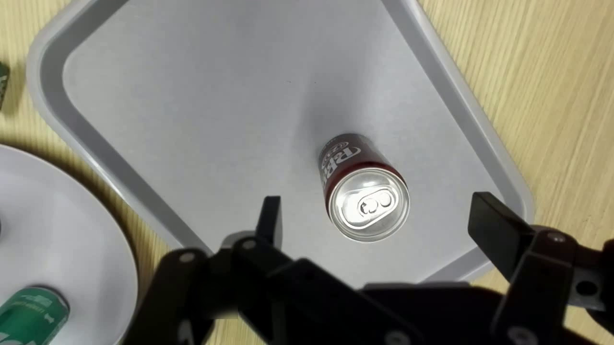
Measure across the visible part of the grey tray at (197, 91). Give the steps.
Physical size: about 37.6 cm
Opposite edges: (68, 143), (501, 143)
Size in the image = 501 - 68 = 433 px
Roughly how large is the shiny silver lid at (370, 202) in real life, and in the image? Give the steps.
Physical size: about 5.3 cm
Opposite edges: (341, 232), (397, 176)
Size in the image = sqrt((397 - 341)^2 + (232 - 176)^2) = 79 px
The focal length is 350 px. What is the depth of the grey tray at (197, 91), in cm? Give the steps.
Distance from the camera = focal length * physical size / size in the image = 350 * 37.6 / 433 = 30.4 cm
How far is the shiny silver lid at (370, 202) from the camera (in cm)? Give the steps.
Distance from the camera = focal length * physical size / size in the image = 350 * 5.3 / 79 = 23.5 cm
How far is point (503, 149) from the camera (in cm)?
31.7
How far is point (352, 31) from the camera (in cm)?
29.8
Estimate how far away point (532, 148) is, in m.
0.33
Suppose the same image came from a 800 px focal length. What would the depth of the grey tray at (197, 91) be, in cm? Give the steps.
Distance from the camera = focal length * physical size / size in the image = 800 * 37.6 / 433 = 69.5 cm
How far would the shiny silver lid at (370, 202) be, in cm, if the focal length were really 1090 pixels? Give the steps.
Distance from the camera = focal length * physical size / size in the image = 1090 * 5.3 / 79 = 73.1 cm
